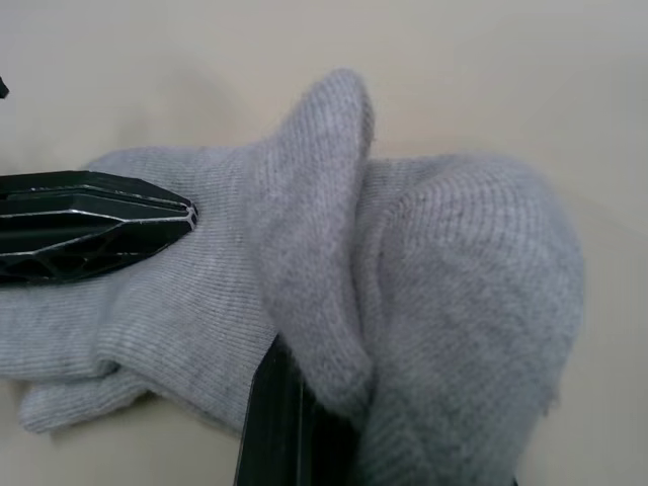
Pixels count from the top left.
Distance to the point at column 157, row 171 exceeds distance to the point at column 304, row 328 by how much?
8.7cm.
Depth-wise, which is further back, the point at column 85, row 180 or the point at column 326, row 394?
The point at column 85, row 180.
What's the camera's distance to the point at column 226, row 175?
13.5cm.
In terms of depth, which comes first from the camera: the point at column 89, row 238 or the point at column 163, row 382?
The point at column 163, row 382.
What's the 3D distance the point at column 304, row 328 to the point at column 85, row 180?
9.9cm.
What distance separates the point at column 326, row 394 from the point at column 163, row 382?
5.2cm.
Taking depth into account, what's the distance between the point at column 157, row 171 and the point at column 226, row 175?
3.2cm.
